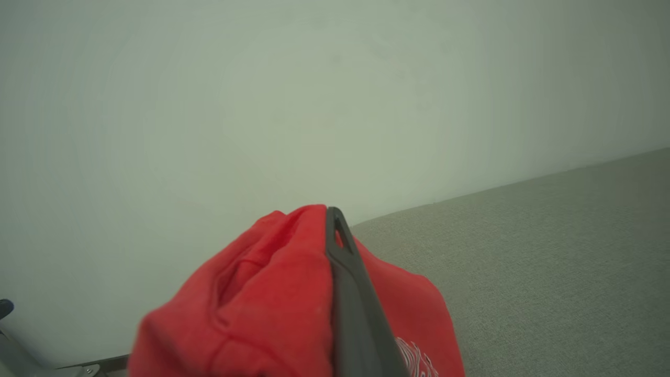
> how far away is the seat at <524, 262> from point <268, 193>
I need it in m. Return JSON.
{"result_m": 0.473}
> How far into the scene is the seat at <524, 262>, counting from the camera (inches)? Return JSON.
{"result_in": 12.6}
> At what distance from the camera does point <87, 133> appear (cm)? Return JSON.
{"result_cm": 48.2}
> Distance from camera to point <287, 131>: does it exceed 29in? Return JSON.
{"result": false}
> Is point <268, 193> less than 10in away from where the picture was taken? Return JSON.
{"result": false}
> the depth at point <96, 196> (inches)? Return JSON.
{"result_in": 21.0}
